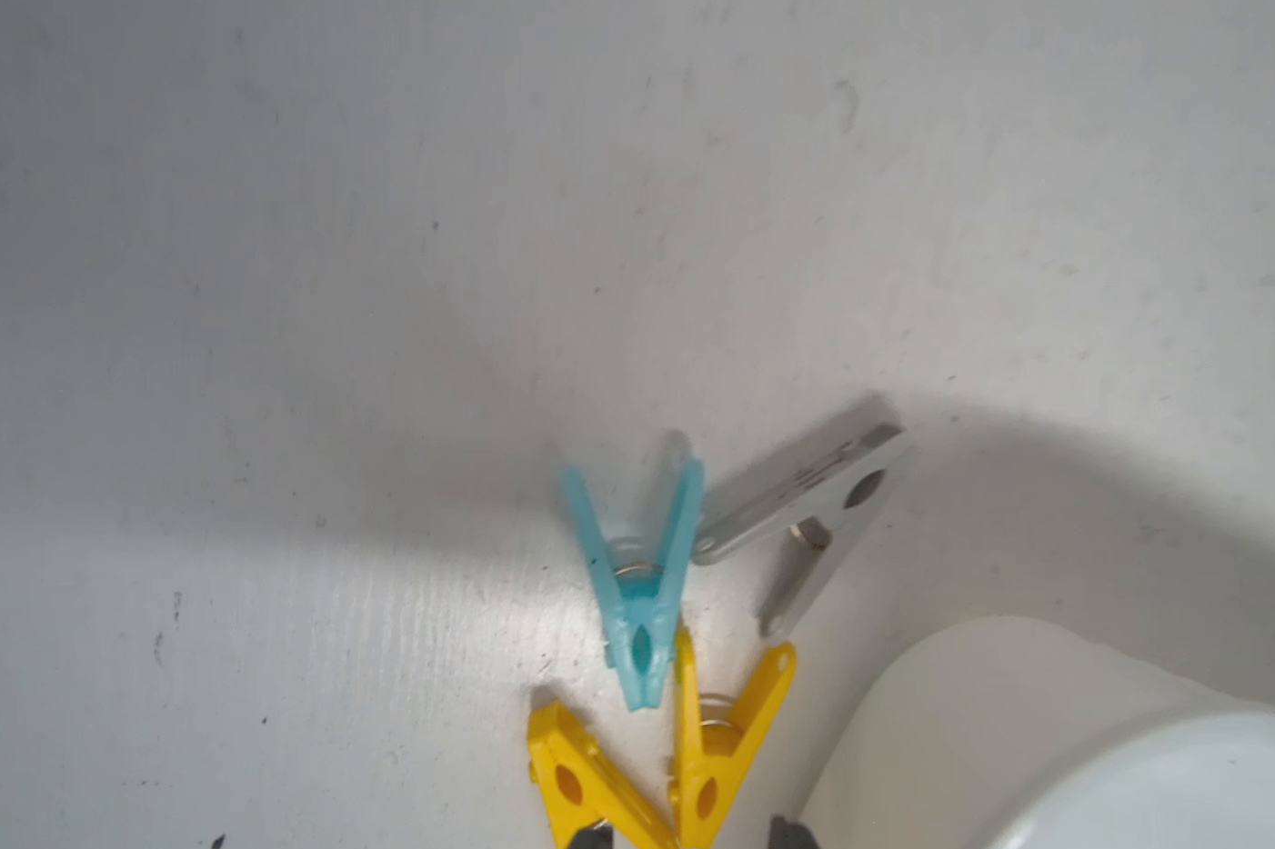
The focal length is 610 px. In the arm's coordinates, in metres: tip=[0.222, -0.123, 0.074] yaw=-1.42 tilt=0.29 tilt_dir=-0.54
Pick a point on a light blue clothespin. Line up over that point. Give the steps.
Light blue clothespin: at (636, 594)
Where the gripper would land: (604, 657)
Error right in the image ≈ 0.008 m
Error up in the image ≈ 0.014 m
Image right, in the arm's axes = (cos(yaw), sin(yaw)) = (cos(-1.42), sin(-1.42)) = (0.150, -0.989)
Image up, in the arm's axes = (-sin(yaw), cos(yaw)) = (0.989, 0.150)
Move = error right × image right + error up × image up = 0.008 × (0.150, -0.989) + 0.014 × (0.989, 0.150) = (0.015, -0.006) m
New position = tip + move = (0.222, -0.123) + (0.015, -0.006) = (0.237, -0.129) m
Distance to move = √(0.015² + (-0.006)²) = 0.016 m
Lined up before the move (within 0.02 m)? 0.016 < 0.02, so yes
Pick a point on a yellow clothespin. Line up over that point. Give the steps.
Yellow clothespin: at (587, 790)
Where the gripper would land: (604, 657)
Error right in the image ≈ -0.004 m
Error up in the image ≈ -0.036 m
Image right, in the arm's axes = (cos(yaw), sin(yaw)) = (cos(-1.42), sin(-1.42)) = (0.150, -0.989)
Image up, in the arm's axes = (-sin(yaw), cos(yaw)) = (0.989, 0.150)
Move = error right × image right + error up × image up = -0.004 × (0.150, -0.989) + (-0.036) × (0.989, 0.150) = (-0.036, -0.001) m
New position = tip + move = (0.222, -0.123) + (-0.036, -0.001) = (0.186, -0.124) m
Distance to move = √((-0.036)² + (-0.001)²) = 0.036 m
Lined up before the move (within 0.02 m)? 0.036 ≥ 0.02, so no
